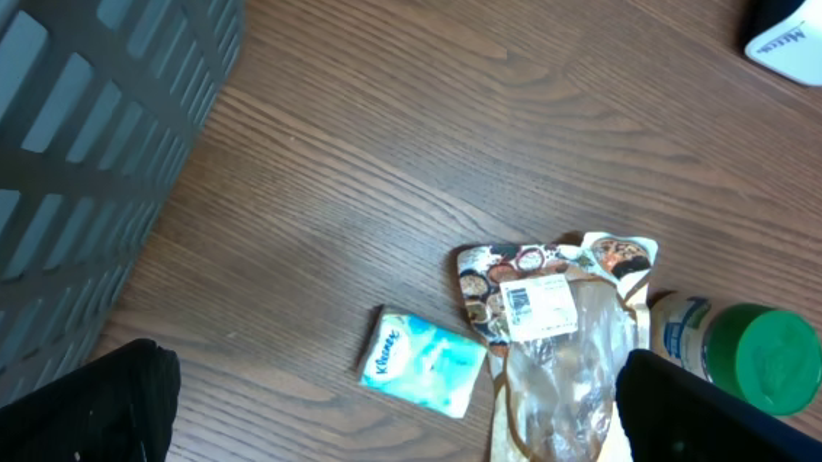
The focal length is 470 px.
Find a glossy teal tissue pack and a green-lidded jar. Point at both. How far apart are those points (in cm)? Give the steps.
Glossy teal tissue pack: at (421, 361), depth: about 30.9 cm
Green-lidded jar: at (747, 345), depth: about 28.8 cm
Gap across the image: about 20.1 cm
Depth gap = 30.9 - 28.8 = 2.1 cm
Straight-line distance = sqrt(gap across the image^2 + depth gap^2) = sqrt(20.1^2 + 2.1^2) = 20.2 cm
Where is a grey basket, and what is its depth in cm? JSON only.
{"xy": [86, 32], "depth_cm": 12.7}
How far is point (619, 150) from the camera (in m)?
0.377
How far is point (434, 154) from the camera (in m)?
0.351
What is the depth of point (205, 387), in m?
0.314
